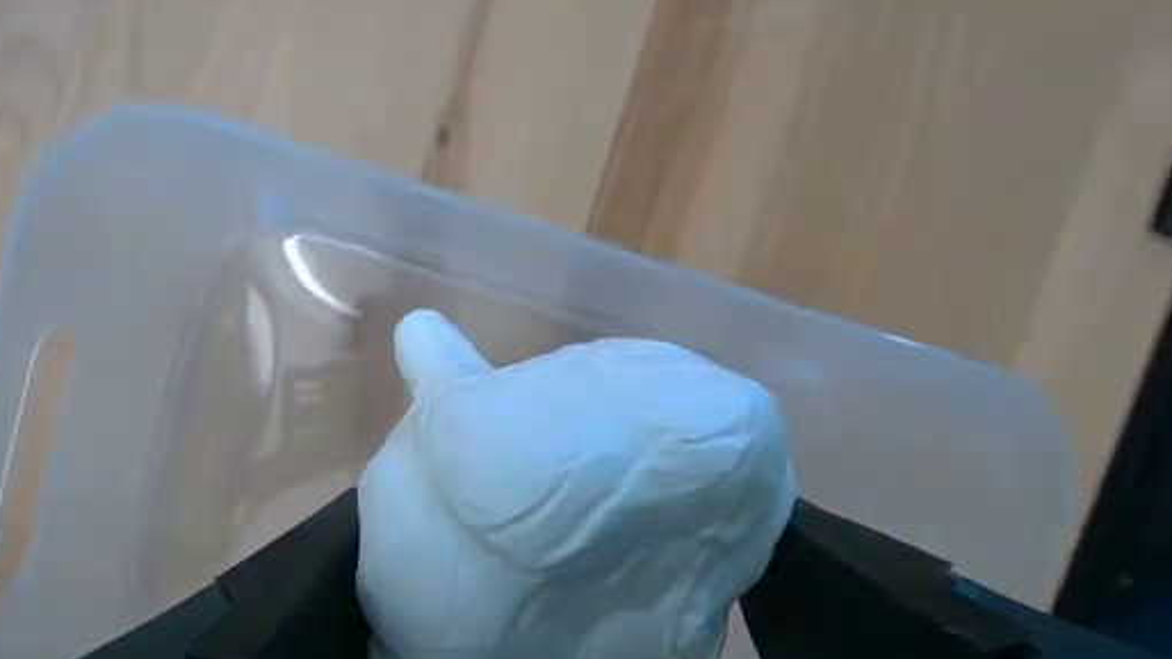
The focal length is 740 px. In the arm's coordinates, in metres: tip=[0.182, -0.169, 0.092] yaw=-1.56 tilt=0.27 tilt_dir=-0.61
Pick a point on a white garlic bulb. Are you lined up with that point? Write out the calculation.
White garlic bulb: pixel (571, 546)
Going straight down, the gripper lands at: (550, 523)
Offset right in the image ≈ -0.007 m (measured in the arm's xy plane; from this camera angle, the point appears right of the landing spot)
Offset up in the image ≈ 0.008 m (measured in the arm's xy plane; from this camera angle, the point appears below the landing spot)
Image right, in the arm's axes = (cos(yaw), sin(yaw)) = (cos(-1.56), sin(-1.56)) = (0.011, -1.000)
Image up, in the arm's axes = (-sin(yaw), cos(yaw)) = (1.000, 0.011)
Move = offset right × image right + offset up × image up = -0.007 × (0.011, -1.000) + 0.008 × (1.000, 0.011) = (0.008, 0.007) m
Target = tip + move = (0.182, -0.169) + (0.008, 0.007) = (0.190, -0.162) m
Length of the move = √(0.008² + 0.007²) = 0.011 m
Lined up (within 0.02 m)? 0.011 < 0.02, so yes
